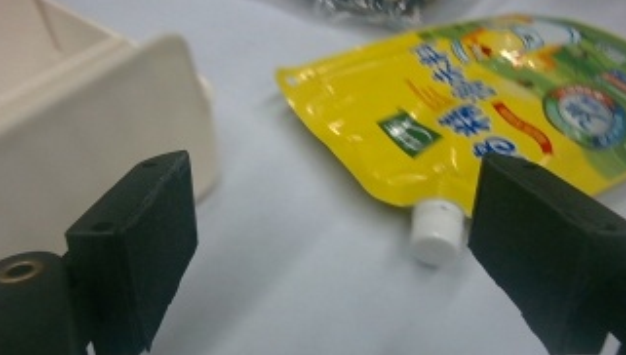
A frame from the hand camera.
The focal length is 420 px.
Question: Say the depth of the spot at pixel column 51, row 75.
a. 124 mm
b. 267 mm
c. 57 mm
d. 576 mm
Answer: b

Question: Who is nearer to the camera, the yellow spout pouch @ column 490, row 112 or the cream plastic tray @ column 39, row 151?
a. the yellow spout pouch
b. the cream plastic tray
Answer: b

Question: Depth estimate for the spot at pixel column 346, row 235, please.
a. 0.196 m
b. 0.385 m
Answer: a

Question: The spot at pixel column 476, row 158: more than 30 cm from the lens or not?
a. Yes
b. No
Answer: b

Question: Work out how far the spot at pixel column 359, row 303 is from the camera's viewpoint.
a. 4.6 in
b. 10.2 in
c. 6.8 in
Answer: c

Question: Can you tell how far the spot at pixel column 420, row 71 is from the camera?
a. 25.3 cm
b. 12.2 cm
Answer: a

